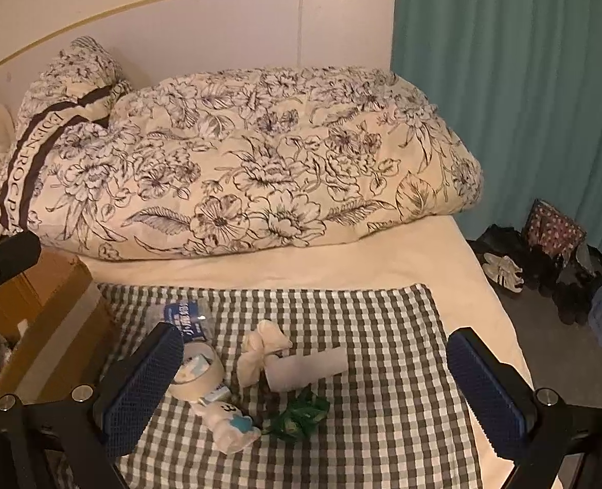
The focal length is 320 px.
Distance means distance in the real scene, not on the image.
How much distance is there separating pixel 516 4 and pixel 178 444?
1.62 meters

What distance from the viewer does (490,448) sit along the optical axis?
0.26 metres

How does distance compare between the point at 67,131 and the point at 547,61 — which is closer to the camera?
the point at 67,131

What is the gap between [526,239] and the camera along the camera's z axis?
1.45 m

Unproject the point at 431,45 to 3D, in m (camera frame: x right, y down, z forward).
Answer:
(0.487, -0.754, 0.960)

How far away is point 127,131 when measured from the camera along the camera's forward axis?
56.8 centimetres

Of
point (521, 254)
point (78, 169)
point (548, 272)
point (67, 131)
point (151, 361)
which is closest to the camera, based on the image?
point (151, 361)

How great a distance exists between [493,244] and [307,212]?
4.419 ft

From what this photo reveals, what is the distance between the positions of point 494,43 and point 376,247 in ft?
3.50

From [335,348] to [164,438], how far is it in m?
0.24

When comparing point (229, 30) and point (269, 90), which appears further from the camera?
point (229, 30)

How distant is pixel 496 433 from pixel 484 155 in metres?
1.46

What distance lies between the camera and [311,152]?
57.6 cm

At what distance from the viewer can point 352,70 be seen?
28.45 inches

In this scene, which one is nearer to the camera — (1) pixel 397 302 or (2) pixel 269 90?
(1) pixel 397 302

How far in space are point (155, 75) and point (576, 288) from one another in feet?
7.28

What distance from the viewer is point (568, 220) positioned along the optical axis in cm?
130.6

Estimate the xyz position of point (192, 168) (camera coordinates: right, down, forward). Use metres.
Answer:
(-0.201, -0.138, 0.550)

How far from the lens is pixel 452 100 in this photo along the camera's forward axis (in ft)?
3.55

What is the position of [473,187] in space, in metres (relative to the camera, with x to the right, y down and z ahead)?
(0.385, -0.125, 0.631)

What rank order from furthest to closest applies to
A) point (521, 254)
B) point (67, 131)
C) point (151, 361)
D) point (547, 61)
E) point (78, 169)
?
point (521, 254), point (547, 61), point (67, 131), point (78, 169), point (151, 361)

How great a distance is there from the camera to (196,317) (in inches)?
15.65

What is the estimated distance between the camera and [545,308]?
1.18m
